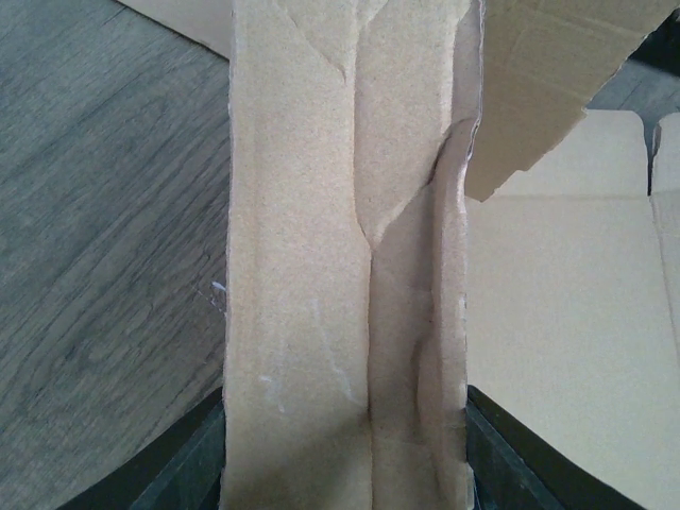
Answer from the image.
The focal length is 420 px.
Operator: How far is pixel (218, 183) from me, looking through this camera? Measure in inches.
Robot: approximately 10.6 in
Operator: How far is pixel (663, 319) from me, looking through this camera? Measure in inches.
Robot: approximately 11.1 in
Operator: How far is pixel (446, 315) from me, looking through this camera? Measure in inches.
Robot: approximately 3.3 in
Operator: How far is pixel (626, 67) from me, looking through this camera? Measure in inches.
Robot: approximately 12.3 in
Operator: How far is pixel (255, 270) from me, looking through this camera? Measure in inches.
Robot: approximately 3.4 in
